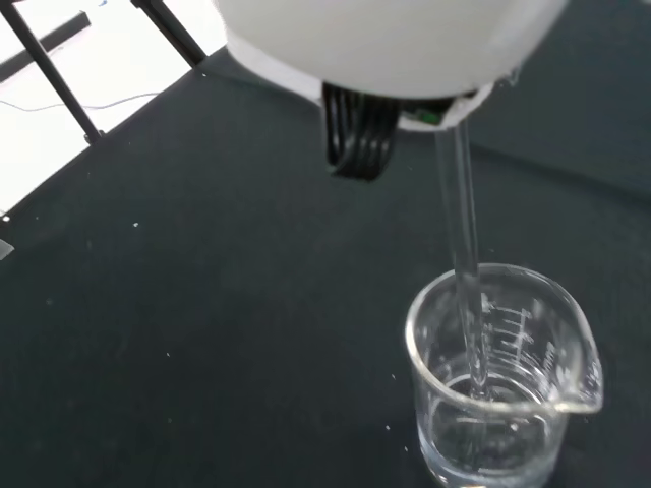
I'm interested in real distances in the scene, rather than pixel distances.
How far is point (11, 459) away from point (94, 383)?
about 56 millimetres
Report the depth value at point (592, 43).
about 512 millimetres
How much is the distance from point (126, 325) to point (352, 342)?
about 143 millimetres
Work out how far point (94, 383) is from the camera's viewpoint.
about 364 millimetres
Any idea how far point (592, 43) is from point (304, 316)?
about 340 millimetres
